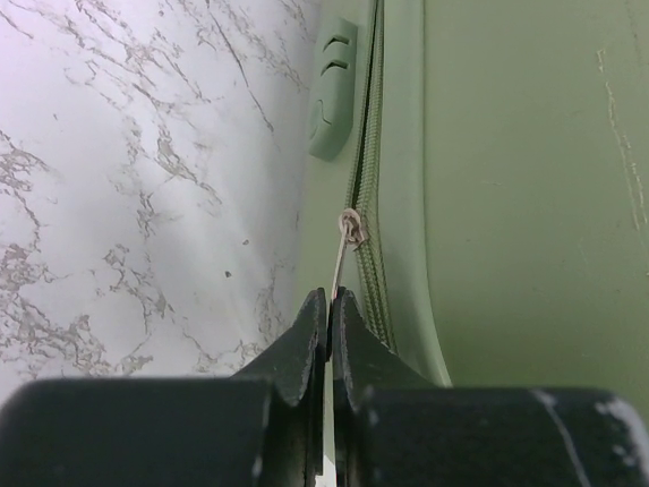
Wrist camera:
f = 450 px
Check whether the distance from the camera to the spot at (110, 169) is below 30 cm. yes
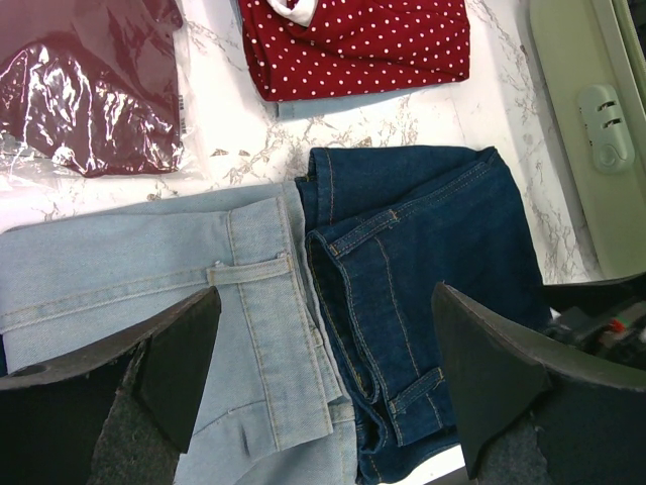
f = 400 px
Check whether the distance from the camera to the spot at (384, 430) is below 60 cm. yes
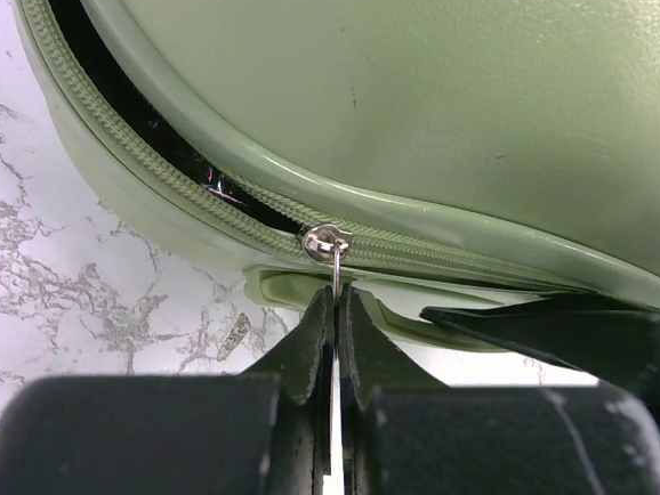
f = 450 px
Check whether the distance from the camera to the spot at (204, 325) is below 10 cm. no
